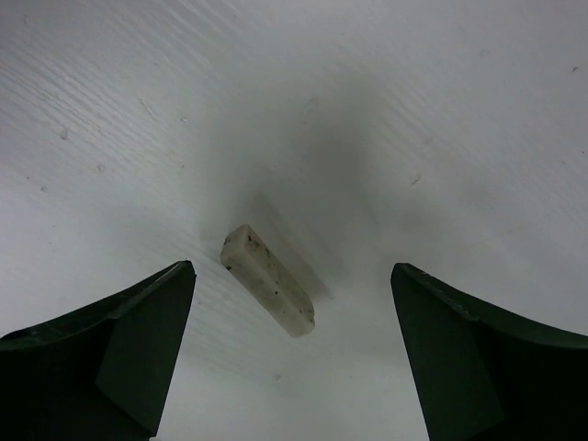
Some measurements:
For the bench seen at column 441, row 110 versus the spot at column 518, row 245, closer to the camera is the bench seen at column 441, row 110.
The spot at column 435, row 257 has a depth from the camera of 0.17 m.
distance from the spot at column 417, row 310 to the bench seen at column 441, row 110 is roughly 0.07 m
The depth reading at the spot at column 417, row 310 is 0.12 m.
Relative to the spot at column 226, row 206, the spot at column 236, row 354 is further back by 0.04 m.
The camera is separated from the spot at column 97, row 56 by 0.12 m.
